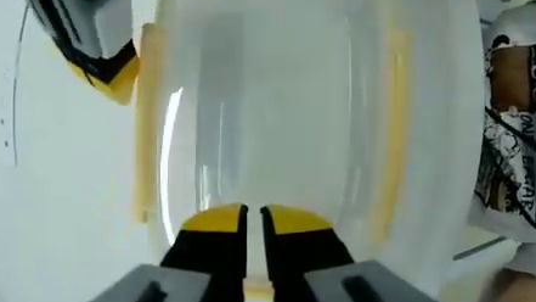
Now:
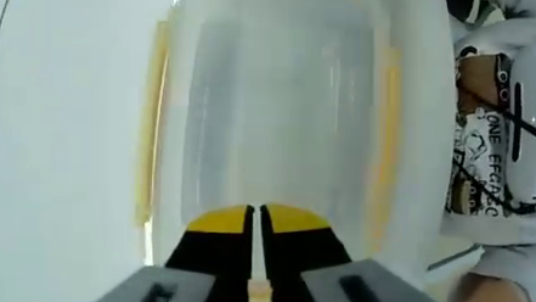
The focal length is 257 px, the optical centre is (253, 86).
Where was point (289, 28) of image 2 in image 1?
[287, 18]
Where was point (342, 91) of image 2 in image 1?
[347, 83]
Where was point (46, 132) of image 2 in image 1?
[59, 138]
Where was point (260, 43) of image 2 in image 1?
[256, 36]
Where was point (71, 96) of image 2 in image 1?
[78, 103]
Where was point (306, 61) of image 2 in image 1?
[307, 52]
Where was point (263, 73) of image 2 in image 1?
[260, 68]
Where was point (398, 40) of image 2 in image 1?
[409, 23]
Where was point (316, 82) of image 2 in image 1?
[318, 74]
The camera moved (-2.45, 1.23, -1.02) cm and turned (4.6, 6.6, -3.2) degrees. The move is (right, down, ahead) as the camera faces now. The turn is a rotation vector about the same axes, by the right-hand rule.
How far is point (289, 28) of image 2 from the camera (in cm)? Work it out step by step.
In image 1: (287, 18)
Lens distortion: small
With the camera's turn undone = (287, 18) rotated by (-4.6, -6.6, 3.2) degrees = (260, 41)
Shift in x = 260 - 289 = -29 px
Pixels from centre = 260 - 253 = 7 px
Depth = (focal length · move right - pixels from centre · move ahead) / shift = (257 · (-2.45) - 7 · (-1.02)) / (-29) = (-629.65 - (-7.14)) / (-29) = -622.51 / (-29) = 21.5 cm
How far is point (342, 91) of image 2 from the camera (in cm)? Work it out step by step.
In image 1: (347, 83)
Lens distortion: small
With the camera's turn undone = (347, 83) rotated by (-4.6, -6.6, 3.2) degrees = (314, 108)
Shift in x = 314 - 342 = -28 px
Pixels from centre = 314 - 253 = 61 px
Depth = (focal length · move right - pixels from centre · move ahead) / shift = (257 · (-2.45) - 61 · (-1.02)) / (-28) = (-629.65 - (-62.22)) / (-28) = -567.43 / (-28) = 20.3 cm
